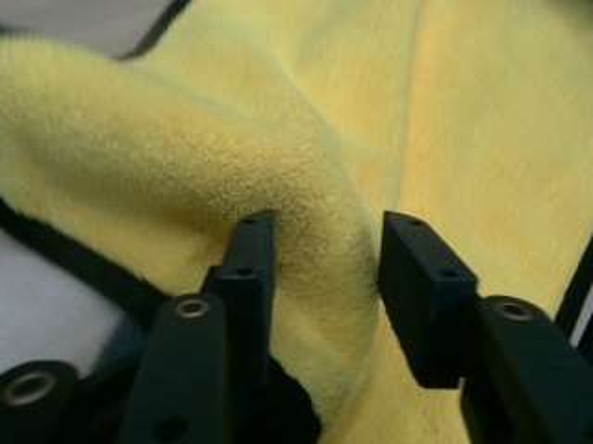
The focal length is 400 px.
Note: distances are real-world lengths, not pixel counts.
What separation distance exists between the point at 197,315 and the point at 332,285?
4.7 cm

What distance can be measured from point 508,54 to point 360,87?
121 mm

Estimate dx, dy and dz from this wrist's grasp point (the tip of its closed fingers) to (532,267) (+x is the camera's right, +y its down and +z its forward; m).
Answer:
(0.093, 0.012, 0.059)

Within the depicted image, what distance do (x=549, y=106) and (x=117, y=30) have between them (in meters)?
0.23

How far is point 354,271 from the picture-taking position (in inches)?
4.17

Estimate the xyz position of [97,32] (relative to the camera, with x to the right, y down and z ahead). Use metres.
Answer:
(-0.086, -0.082, 0.171)

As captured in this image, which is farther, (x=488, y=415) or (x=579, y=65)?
(x=579, y=65)

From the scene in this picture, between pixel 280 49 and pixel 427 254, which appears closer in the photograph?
pixel 427 254

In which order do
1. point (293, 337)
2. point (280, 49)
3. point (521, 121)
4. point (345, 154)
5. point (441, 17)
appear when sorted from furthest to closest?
point (441, 17), point (521, 121), point (280, 49), point (345, 154), point (293, 337)

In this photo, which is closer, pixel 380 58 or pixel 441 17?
pixel 380 58

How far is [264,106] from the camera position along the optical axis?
0.464 feet

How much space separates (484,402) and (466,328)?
0.50 inches

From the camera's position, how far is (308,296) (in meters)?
0.11

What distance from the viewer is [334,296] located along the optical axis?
105mm

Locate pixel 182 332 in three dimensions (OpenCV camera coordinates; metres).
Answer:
(-0.018, 0.017, 0.062)

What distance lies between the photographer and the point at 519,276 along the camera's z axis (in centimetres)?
16.8

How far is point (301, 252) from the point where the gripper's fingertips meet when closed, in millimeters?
8

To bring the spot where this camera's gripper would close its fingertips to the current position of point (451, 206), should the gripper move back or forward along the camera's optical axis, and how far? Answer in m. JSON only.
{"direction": "forward", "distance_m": 0.058}

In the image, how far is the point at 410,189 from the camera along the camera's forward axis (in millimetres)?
169

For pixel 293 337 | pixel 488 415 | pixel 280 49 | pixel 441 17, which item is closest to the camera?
pixel 488 415

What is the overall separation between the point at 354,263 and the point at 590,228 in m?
0.15

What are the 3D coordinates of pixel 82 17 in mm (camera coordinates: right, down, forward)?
(-93, -89, 172)

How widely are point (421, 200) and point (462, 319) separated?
101 millimetres

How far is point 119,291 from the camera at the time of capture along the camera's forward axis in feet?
0.33

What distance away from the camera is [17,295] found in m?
0.12

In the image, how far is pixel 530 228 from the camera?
7.20 inches

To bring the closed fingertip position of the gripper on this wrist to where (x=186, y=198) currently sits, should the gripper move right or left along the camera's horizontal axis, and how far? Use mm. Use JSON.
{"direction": "left", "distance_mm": 37}
